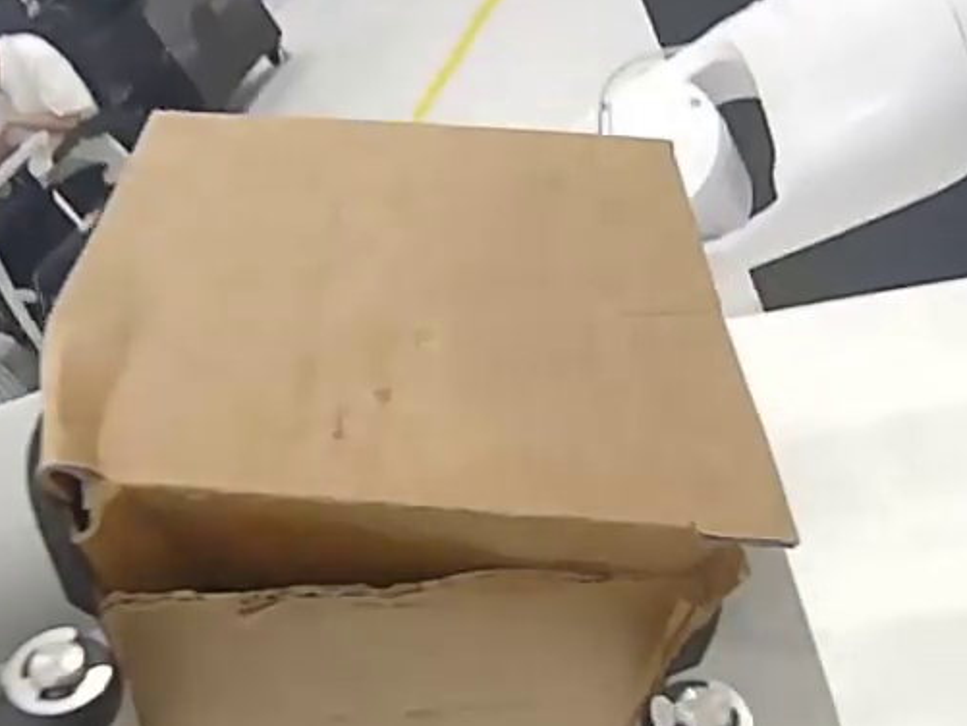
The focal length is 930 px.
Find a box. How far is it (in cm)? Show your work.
Position in the image: (408, 456)
Edges: (45, 464), (778, 479)
Size in the image = √((778 − 45)² + (479 − 464)²) = 733 px
True size ≈ 7.9 cm
Distance = focal length × true size ÷ size in the image = 930 × 7.9 ÷ 733 = 10.0 cm
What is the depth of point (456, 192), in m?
0.131
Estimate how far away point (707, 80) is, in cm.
44.8
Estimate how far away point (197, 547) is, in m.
0.102
